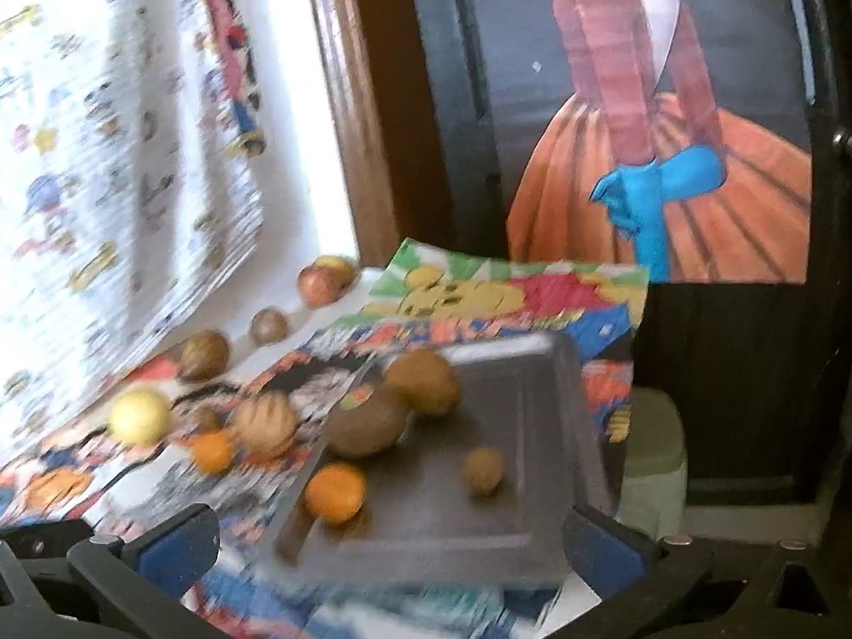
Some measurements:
If the photo is rotated 180 degrees, on which side of the small brown round fruit @ (482,473) does the orange-yellow fruit @ (335,492) appear, right or left?
Answer: Right.
If the orange-yellow fruit @ (335,492) drifted to the left in the image and the small brown round fruit @ (482,473) didn't move, would the two get closer horizontally?
Answer: No.
